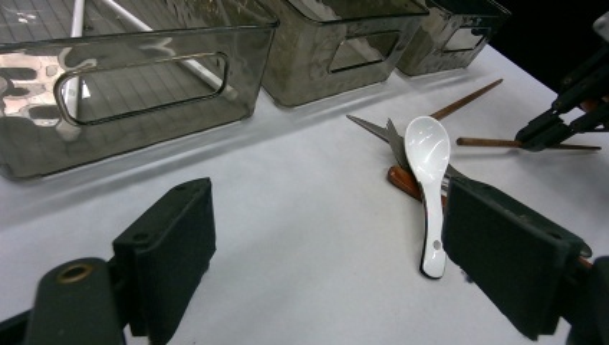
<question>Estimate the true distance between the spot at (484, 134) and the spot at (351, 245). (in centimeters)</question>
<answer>23.2 cm</answer>
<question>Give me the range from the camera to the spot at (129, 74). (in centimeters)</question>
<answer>22.5 cm</answer>
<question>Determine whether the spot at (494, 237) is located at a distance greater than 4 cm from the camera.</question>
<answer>yes</answer>
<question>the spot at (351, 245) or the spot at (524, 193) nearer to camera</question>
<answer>the spot at (351, 245)</answer>
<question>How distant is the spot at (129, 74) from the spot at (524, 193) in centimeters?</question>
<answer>35.2 cm</answer>
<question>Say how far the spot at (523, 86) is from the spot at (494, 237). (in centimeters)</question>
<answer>48.8 cm</answer>
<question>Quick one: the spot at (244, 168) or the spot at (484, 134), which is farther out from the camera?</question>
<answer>the spot at (484, 134)</answer>
